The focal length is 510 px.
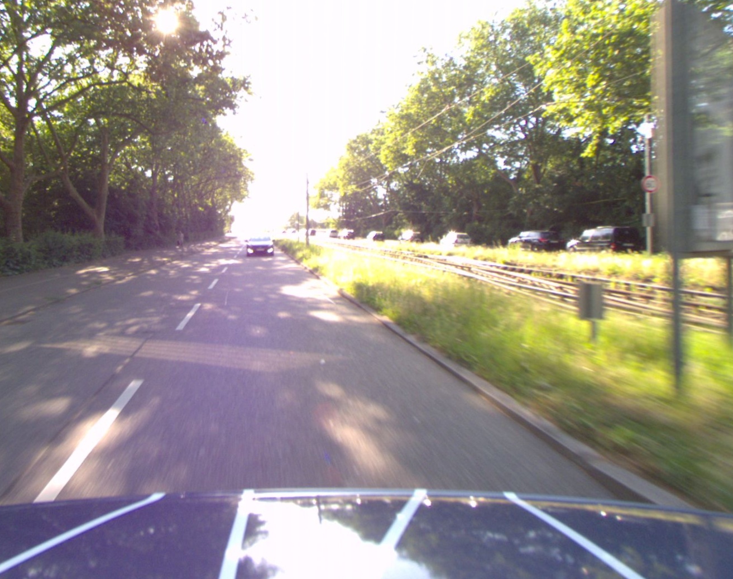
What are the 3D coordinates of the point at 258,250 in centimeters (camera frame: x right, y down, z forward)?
(-739, -255, 3325)

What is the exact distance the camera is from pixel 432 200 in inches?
2645

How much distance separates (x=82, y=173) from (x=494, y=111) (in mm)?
29973

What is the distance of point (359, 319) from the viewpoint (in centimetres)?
982

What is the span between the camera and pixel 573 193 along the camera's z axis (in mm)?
40605

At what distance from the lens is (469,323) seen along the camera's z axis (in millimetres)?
8118

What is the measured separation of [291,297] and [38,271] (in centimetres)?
1280

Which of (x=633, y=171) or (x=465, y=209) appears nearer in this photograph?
(x=633, y=171)

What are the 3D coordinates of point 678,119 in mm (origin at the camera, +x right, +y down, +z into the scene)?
(2161, -1252, 4181)

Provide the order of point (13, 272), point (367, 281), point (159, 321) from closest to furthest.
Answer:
point (159, 321) < point (367, 281) < point (13, 272)

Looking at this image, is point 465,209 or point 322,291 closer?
point 322,291

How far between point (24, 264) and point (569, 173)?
36719mm

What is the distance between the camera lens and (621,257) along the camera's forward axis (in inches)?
768

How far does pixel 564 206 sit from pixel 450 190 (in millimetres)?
23197

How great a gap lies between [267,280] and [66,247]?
11.6 metres

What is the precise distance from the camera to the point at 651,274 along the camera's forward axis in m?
17.0

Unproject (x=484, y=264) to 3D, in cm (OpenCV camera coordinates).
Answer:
(481, -119, 2429)

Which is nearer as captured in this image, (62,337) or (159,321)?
(62,337)

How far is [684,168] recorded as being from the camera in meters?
4.20

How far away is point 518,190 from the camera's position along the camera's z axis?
4943 cm

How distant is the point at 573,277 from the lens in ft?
59.5

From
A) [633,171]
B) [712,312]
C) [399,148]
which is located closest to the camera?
[712,312]

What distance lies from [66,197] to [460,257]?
2519 centimetres
